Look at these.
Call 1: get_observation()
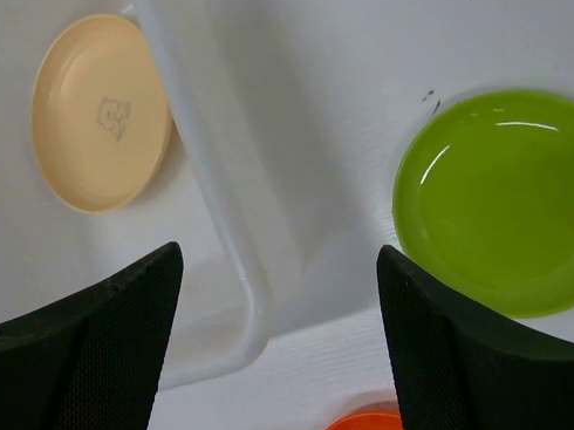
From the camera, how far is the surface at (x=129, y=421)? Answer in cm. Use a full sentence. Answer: From where the picture was taken, the surface at (x=129, y=421) is about 10.6 centimetres away.
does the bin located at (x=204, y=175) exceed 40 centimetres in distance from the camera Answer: No.
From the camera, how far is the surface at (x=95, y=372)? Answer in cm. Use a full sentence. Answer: Looking through the camera, the surface at (x=95, y=372) is about 8.8 centimetres away.
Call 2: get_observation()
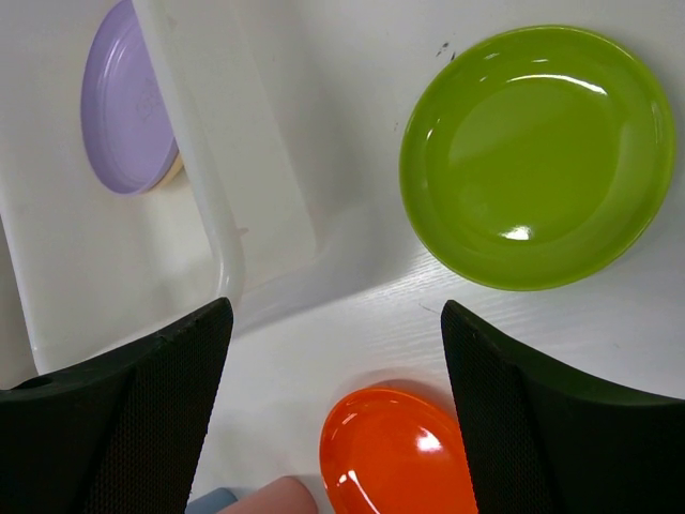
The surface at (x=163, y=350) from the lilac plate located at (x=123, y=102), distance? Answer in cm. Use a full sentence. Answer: A string stretched from the surface at (x=163, y=350) to the lilac plate located at (x=123, y=102) would measure 46.8 centimetres.
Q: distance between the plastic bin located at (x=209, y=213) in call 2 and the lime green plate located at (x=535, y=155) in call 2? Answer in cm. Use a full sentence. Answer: The plastic bin located at (x=209, y=213) in call 2 and the lime green plate located at (x=535, y=155) in call 2 sit about 19.3 centimetres from each other.
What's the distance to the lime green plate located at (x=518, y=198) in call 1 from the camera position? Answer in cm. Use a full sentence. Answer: Measured from the camera, the lime green plate located at (x=518, y=198) in call 1 is 30.8 centimetres away.
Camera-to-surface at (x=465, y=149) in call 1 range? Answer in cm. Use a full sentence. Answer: The distance between the lens and the surface at (x=465, y=149) in call 1 is 32.0 centimetres.
